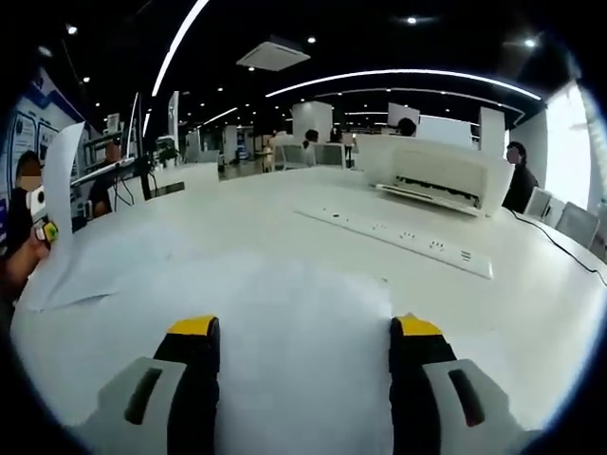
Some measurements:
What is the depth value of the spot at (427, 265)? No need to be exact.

About 17 cm from the camera.

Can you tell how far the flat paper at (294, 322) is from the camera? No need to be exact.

Roughly 12 cm from the viewpoint.

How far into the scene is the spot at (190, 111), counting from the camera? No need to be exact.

409 cm, roughly.

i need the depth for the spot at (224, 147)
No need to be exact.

466 cm or so.

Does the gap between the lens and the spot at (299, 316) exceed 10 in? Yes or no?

No

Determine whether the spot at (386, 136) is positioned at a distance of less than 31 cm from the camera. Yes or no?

No

